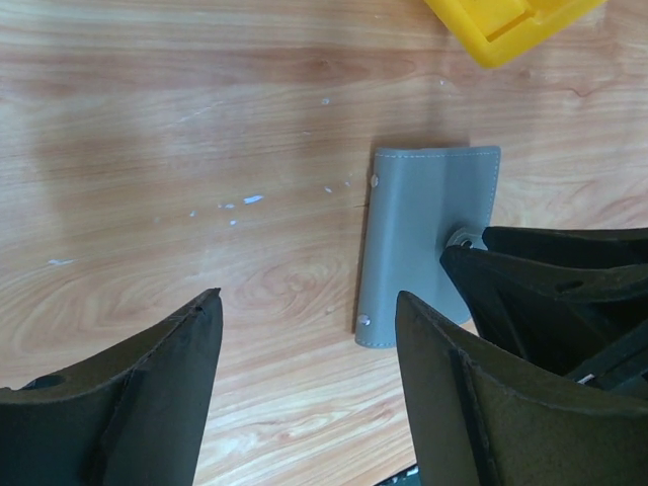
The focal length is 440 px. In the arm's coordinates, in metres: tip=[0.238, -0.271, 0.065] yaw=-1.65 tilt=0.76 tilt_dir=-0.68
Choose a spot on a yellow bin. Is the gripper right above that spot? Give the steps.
Yellow bin: at (498, 27)
Spot straight below the gripper: (246, 252)
Offset right in the image ≈ 0.098 m
Offset up in the image ≈ 0.096 m
Image right, in the arm's axes = (cos(yaw), sin(yaw)) = (cos(-1.65), sin(-1.65)) = (-0.079, -0.997)
Image up, in the arm's axes = (-sin(yaw), cos(yaw)) = (0.997, -0.079)
Move = offset right · image right + offset up · image up = 0.098 · (-0.079, -0.997) + 0.096 · (0.997, -0.079) = (0.088, -0.105) m
Goal = tip + move = (0.238, -0.271) + (0.088, -0.105) = (0.326, -0.376) m
Distance to move = √(0.088² + (-0.105)²) = 0.137 m
Lined up (within 0.02 m)? 0.137 ≥ 0.02, so no
